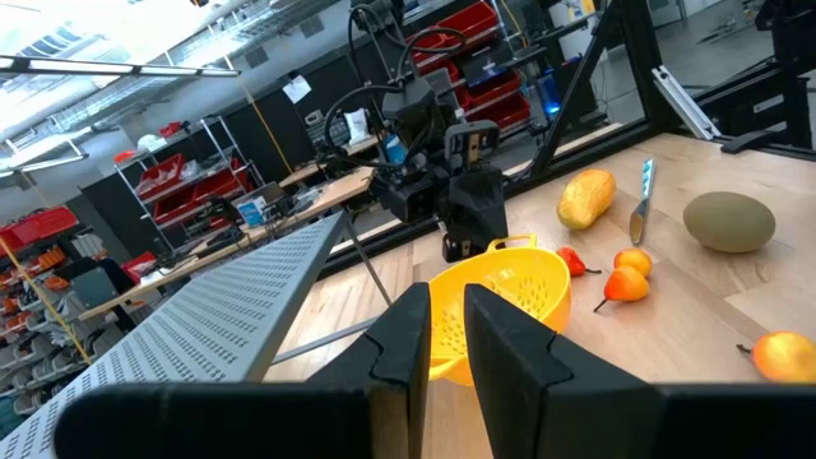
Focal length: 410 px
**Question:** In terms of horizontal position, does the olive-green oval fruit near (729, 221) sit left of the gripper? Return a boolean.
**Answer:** false

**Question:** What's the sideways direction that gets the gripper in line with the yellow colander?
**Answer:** right

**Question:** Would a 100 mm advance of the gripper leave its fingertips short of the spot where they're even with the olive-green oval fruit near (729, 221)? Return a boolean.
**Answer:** true

